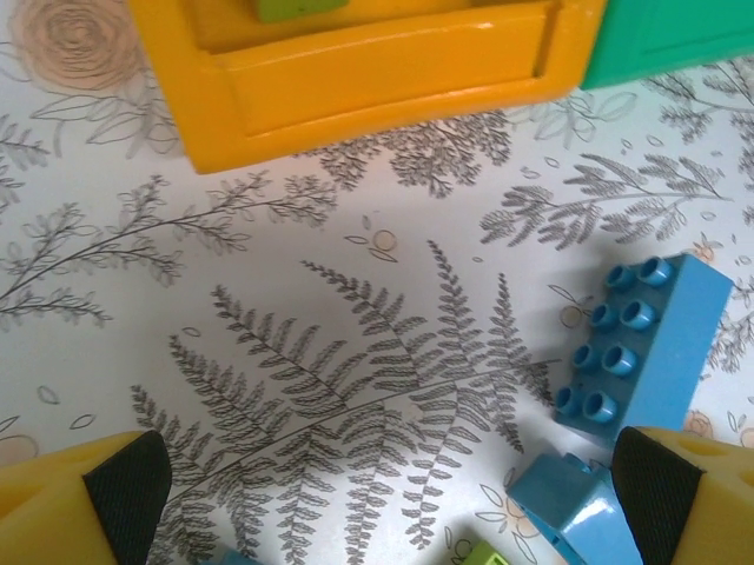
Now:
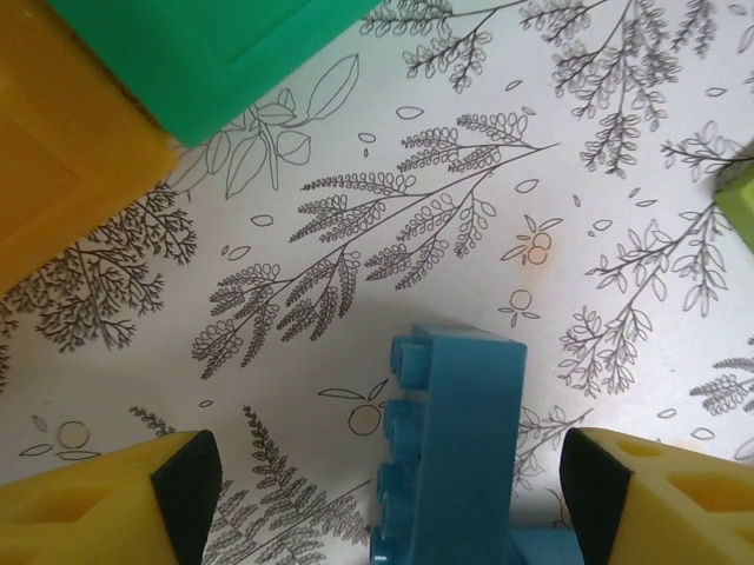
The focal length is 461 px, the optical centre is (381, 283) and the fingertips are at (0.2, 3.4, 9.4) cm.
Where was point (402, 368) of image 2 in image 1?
[655, 272]
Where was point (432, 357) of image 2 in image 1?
[683, 263]
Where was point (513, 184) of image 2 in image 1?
[700, 211]
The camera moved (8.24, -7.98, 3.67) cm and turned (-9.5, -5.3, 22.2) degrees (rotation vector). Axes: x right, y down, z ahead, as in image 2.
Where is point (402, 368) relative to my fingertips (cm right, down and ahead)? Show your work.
Same point in image 1: (655, 272)
Lens distortion: small
With the camera's turn undone = (655, 272) rotated by (9.5, 5.3, -22.2) degrees = (684, 70)
Shift in y = 70 - 368 = -298 px
Pixels from centre = 70 - 283 = -213 px
Depth = (focal length · move down - pixels from centre · move ahead) / shift = (461 · (-7.98) - (-213) · 3.67) / (-298) = (-3678.78 - (-781.71)) / (-298) = -2897.07 / (-298) = 9.7 cm
Right of the camera = (x - centre x) · depth / focal length = (402 - 381) · 9.7 / 461 = 0.4 cm
Down from the camera = (y - centre y) · depth / focal length = (368 - 283) · 9.7 / 461 = 1.8 cm
Offset = (right, down, depth) - fingertips = (0.4, 1.8, 9.7) - (0.2, 3.4, 9.4) = (0.2, -1.6, 0.3) cm
Between the fingers? maybe
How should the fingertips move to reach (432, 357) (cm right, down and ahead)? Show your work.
Same point in image 1: (683, 263)
Lens distortion: small
With the camera's turn undone = (683, 263) rotated by (9.5, 5.3, -22.2) degrees = (713, 47)
Shift in y = 47 - 357 = -310 px
Pixels from centre = 47 - 283 = -236 px
Depth = (focal length · move down - pixels from centre · move ahead) / shift = (461 · (-7.98) - (-236) · 3.67) / (-310) = (-3678.78 - (-866.12)) / (-310) = -2812.66 / (-310) = 9.1 cm
Right of the camera = (x - centre x) · depth / focal length = (432 - 381) · 9.1 / 461 = 1.0 cm
Down from the camera = (y - centre y) · depth / focal length = (357 - 283) · 9.1 / 461 = 1.5 cm
Offset = (right, down, depth) - fingertips = (1.0, 1.5, 9.1) - (0.2, 3.4, 9.4) = (0.8, -1.9, -0.3) cm
Between the fingers? no
